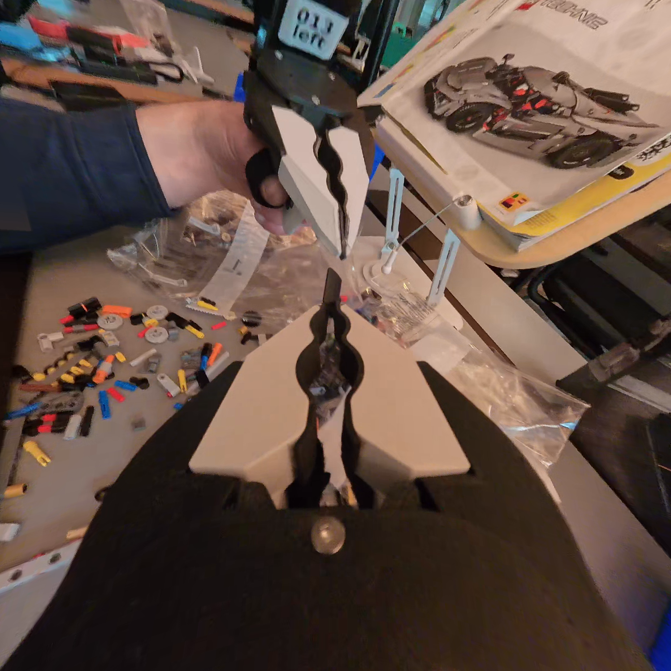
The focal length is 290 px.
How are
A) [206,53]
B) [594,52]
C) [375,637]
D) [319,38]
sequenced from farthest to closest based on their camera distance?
[206,53]
[594,52]
[319,38]
[375,637]

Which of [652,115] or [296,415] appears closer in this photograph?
[296,415]

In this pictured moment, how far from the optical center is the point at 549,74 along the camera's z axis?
0.860 feet

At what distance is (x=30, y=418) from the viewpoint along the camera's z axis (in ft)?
0.670

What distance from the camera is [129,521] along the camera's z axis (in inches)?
2.12

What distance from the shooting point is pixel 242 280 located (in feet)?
1.173

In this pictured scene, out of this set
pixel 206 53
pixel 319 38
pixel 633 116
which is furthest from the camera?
pixel 206 53

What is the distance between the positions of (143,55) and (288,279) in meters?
0.719

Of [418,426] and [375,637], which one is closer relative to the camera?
[375,637]

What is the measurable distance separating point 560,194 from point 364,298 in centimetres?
20.8

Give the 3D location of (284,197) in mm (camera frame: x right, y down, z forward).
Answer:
(-35, -92, 194)

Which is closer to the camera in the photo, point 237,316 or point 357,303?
point 237,316

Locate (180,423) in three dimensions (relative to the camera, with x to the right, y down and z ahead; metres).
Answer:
(-0.039, 0.022, 0.072)

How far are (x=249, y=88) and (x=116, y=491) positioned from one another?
216 millimetres

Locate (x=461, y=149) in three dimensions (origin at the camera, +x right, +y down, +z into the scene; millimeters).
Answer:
(119, -177, 279)

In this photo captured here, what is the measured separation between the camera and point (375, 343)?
0.103 metres

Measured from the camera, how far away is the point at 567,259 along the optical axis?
3.625 ft

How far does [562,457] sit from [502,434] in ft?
1.162

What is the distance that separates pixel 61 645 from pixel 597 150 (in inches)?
13.53

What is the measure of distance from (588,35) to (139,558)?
44.4 cm

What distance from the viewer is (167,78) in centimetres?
64.9

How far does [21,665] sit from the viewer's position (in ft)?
0.128

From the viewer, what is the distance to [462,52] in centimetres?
32.3
